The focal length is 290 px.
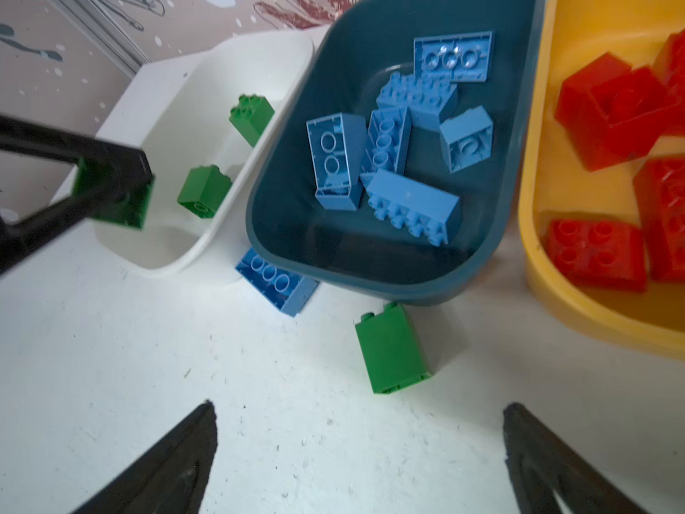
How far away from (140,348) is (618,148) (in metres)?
0.404

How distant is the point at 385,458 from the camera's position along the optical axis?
0.172 m

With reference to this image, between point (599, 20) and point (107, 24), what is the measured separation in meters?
0.753

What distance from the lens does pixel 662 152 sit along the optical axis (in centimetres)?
16.8

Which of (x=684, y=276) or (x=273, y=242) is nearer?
(x=684, y=276)

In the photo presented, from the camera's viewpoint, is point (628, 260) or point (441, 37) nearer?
point (628, 260)

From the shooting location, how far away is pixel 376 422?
18.1cm

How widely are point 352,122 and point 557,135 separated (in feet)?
0.489

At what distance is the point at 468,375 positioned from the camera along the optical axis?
170mm

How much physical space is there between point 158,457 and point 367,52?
302 millimetres

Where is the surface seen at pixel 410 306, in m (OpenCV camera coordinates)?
(0.048, 0.032, 0.199)

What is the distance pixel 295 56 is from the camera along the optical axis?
0.287 meters

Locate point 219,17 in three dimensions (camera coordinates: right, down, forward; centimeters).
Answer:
(-19.8, -36.4, 47.6)

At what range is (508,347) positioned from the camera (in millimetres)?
167

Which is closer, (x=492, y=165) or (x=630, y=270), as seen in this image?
(x=630, y=270)

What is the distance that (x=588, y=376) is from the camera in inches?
5.81

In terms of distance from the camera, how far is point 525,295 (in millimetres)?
173

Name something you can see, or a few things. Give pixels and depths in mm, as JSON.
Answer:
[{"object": "green lego", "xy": [393, 351], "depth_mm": 162}, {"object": "blue lego", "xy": [277, 285], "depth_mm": 224}]
